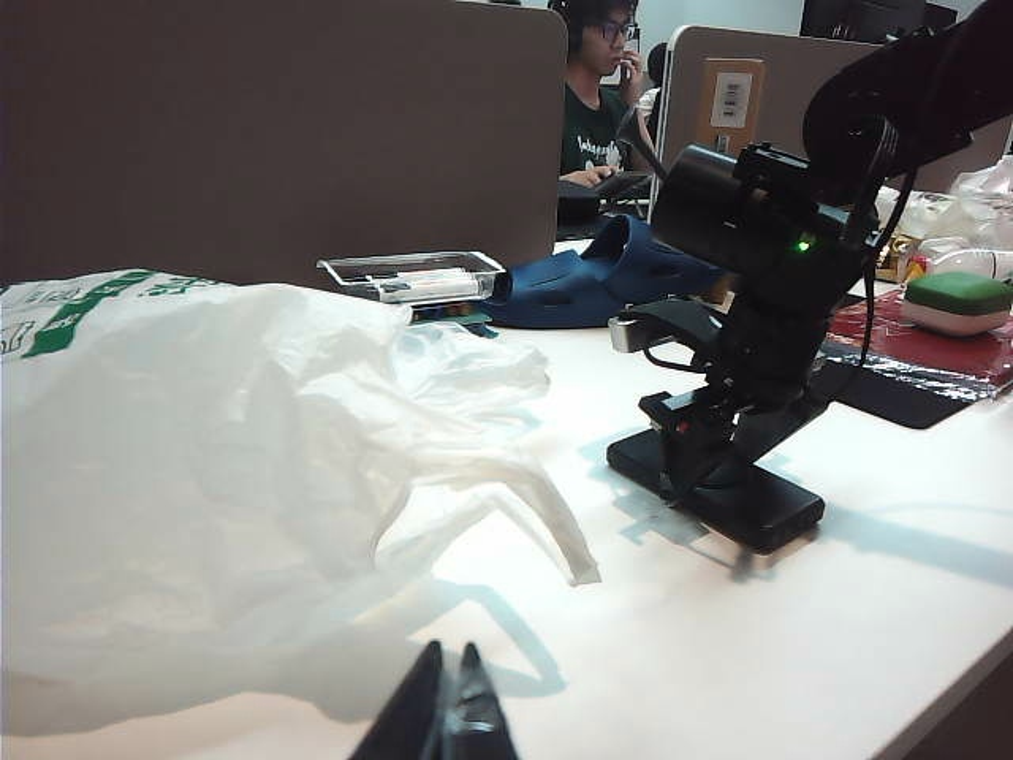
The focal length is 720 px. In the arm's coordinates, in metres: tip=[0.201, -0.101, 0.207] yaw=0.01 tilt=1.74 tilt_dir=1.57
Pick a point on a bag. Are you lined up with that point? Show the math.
Bag: at (239, 461)
Going straight down, the gripper lands: below the picture
Error right in the picture ≈ -0.114 m
Error up in the picture ≈ 0.199 m
Picture right, in the arm's axes = (cos(yaw), sin(yaw)) = (cos(0.01), sin(0.01)) = (1.000, 0.010)
Picture up, in the arm's axes = (-sin(yaw), cos(yaw)) = (-0.010, 1.000)
Move = error right * picture right + error up * picture up = -0.114 * (1.000, 0.010) + 0.199 * (-0.010, 1.000) = (-0.116, 0.198) m
Target = tip + move = (0.201, -0.101) + (-0.116, 0.198) = (0.085, 0.097) m
Length of the move = sqrt((-0.116)^2 + 0.198^2) = 0.229 m
Lined up (within 0.02 m)? 0.229 >= 0.02, so no
